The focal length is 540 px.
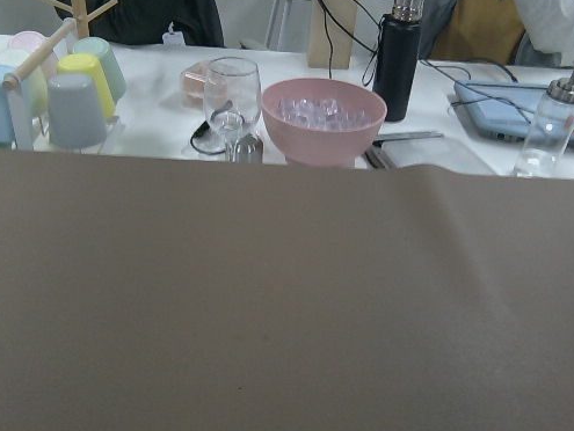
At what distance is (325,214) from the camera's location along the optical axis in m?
0.526

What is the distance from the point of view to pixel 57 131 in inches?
25.64

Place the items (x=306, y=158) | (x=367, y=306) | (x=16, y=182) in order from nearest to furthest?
(x=367, y=306), (x=16, y=182), (x=306, y=158)

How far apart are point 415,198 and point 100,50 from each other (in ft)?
1.444

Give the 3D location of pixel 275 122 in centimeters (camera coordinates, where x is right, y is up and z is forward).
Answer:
(-1.4, 11.7, 66.9)

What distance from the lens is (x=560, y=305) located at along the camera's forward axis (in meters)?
0.460

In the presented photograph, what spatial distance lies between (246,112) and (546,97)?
395 mm

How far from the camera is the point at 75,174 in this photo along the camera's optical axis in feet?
1.812

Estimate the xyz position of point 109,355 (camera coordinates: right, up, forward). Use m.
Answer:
(-0.132, -0.104, 0.405)

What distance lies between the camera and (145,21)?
100.5 cm

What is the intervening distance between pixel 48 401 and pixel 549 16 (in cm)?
101.0

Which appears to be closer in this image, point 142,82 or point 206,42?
point 142,82

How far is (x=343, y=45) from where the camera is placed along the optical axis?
39.40 inches

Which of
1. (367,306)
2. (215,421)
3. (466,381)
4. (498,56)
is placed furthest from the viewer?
(498,56)

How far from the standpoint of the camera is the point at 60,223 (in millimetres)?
502

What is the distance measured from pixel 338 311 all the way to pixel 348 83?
412 mm

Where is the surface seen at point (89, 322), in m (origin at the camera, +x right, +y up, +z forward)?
(-0.155, -0.084, 0.426)

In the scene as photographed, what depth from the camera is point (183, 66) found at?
3.147 feet

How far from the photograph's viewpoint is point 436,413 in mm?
386

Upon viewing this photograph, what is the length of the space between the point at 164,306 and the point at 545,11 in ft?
2.937

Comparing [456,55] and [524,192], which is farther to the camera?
[456,55]

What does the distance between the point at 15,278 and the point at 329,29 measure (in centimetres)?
73.1

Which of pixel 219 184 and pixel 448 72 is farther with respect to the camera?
pixel 448 72
